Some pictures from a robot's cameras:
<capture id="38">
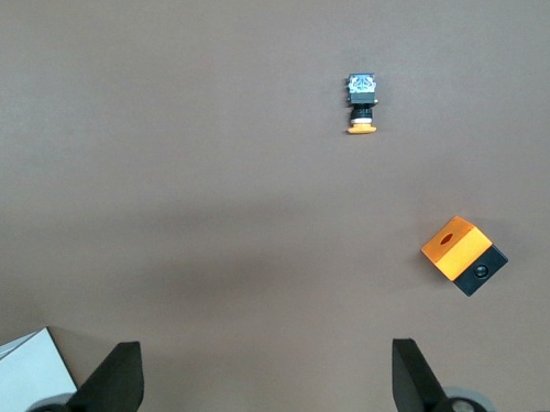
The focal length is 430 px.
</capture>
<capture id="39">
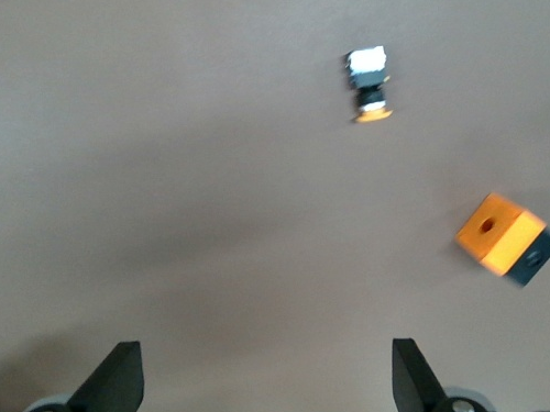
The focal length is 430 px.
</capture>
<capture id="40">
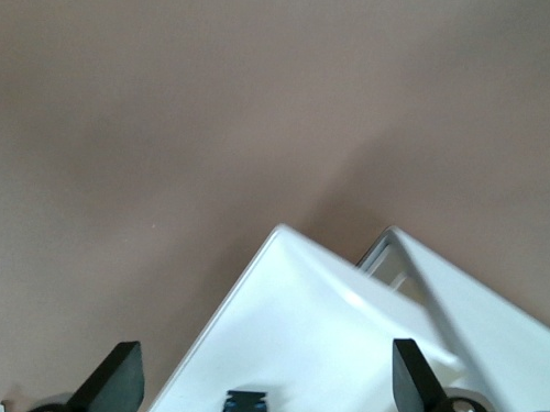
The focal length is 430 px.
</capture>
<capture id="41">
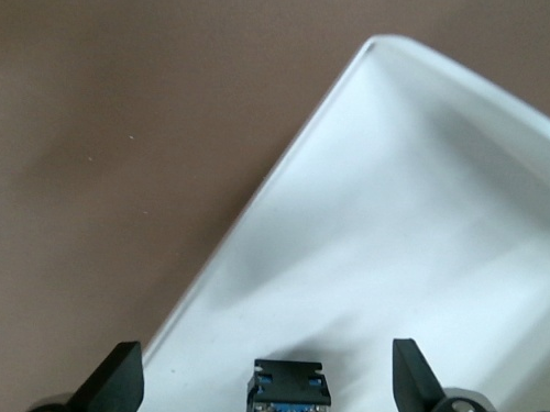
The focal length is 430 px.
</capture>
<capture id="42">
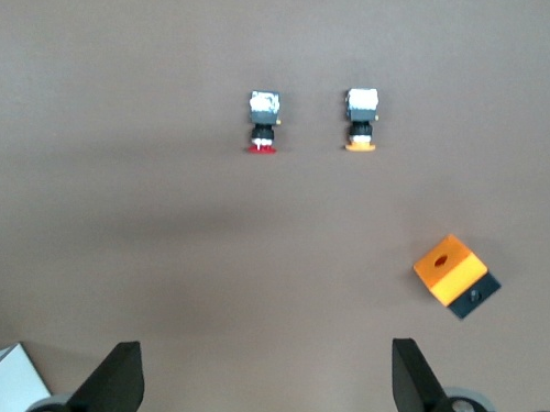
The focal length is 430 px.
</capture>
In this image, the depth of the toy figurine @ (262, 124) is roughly 54.3 cm.
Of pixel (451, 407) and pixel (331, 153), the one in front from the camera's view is pixel (451, 407).
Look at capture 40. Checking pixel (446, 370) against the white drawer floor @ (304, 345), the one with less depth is pixel (446, 370).
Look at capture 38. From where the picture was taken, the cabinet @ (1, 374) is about 57.3 cm away.
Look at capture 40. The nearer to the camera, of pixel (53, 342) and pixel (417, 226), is pixel (417, 226).
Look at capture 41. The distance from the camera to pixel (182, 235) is 34.8 cm.
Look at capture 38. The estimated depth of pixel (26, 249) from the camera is 67.2 cm.
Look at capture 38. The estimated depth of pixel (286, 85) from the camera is 59.1 cm.
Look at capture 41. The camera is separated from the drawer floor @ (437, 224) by 18.8 cm.
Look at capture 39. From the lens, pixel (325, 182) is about 51.3 cm away.
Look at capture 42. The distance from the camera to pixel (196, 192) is 58.6 cm.
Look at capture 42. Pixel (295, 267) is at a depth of 61.4 cm.
